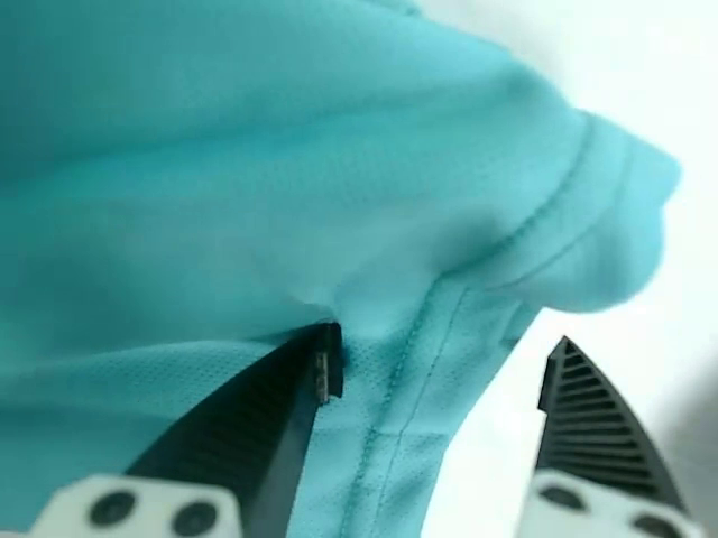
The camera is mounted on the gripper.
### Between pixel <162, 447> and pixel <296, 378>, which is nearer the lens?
pixel <162, 447>

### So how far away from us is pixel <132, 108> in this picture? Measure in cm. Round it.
11 cm

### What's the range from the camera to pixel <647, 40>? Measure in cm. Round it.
10 cm

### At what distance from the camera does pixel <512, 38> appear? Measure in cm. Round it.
10 cm

